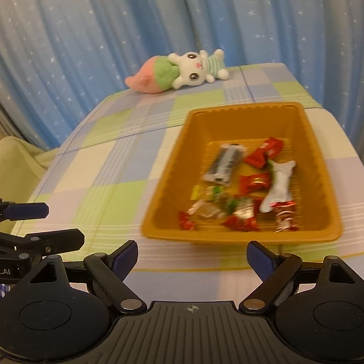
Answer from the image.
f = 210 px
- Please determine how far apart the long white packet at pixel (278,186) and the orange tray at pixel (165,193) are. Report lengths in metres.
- 0.150 metres
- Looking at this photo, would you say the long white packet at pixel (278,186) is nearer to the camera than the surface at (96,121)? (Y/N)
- Y
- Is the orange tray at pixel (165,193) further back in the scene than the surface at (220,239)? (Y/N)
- Y
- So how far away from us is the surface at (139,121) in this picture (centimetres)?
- 58.0 centimetres
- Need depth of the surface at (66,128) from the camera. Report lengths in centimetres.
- 120.6 centimetres
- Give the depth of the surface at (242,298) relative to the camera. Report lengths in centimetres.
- 20.1 centimetres
